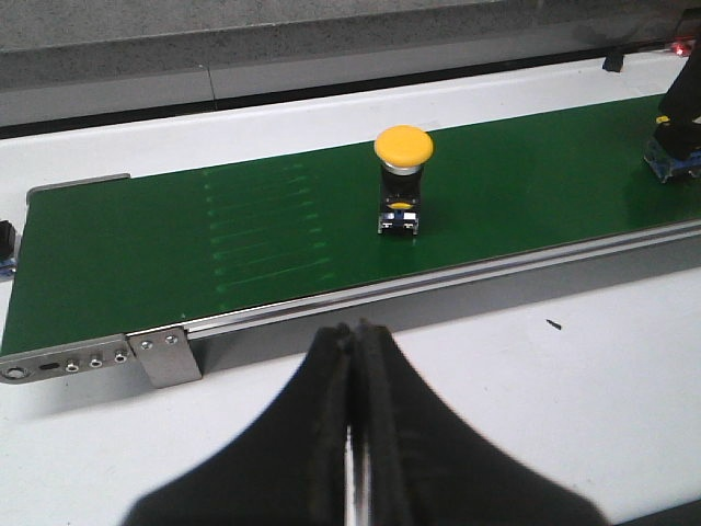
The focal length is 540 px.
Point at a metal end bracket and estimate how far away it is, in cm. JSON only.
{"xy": [165, 355], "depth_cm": 36.0}
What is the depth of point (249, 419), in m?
0.374
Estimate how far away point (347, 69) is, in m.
0.621
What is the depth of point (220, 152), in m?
0.559
